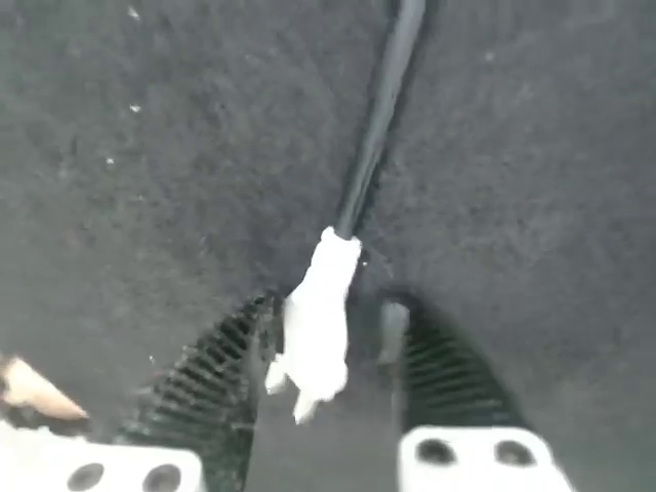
(1) What distance is the white two-prong plug at (313,332) from the camera at? Answer in a sentence.
Solution: That's 12.2 cm.
(2) Between the spot at (50,384) and the spot at (78,221), what's closest to the camera? Answer in a sentence.
Solution: The spot at (78,221) is closest.
(3) Please verify whether the lens is less than 7 cm from the spot at (547,206).
Solution: No.
